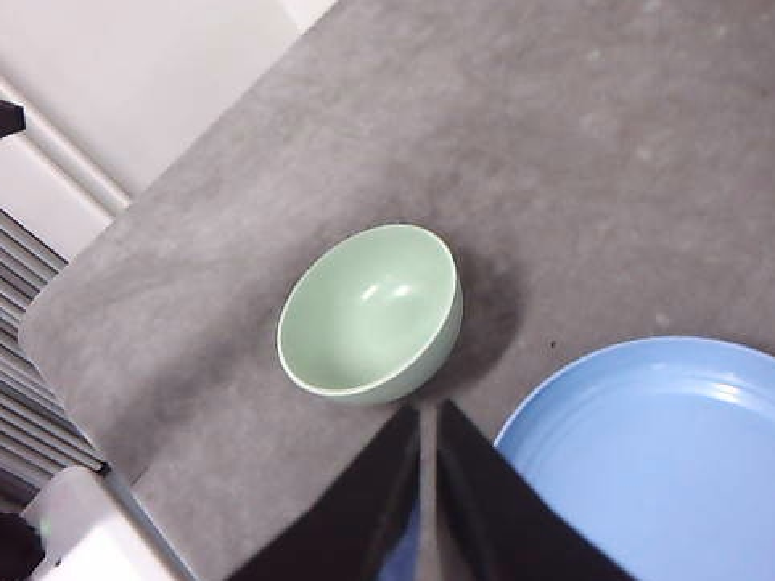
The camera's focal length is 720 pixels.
1. What's the left-right and up-down distance between where the gripper is pointing and the blue plate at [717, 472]?
5.9 inches right and 6.6 inches down, then it's aligned.
2. How much reach is still needed along the approach axis to get level with the blue plate?
Still 8.0 inches.
3. how far is the green bowl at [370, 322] off the gripper centerline, left or right?
1.6 inches left, approximately.
4. how far do I still have to push forward to be even with the green bowl
Roughly 15.1 inches.
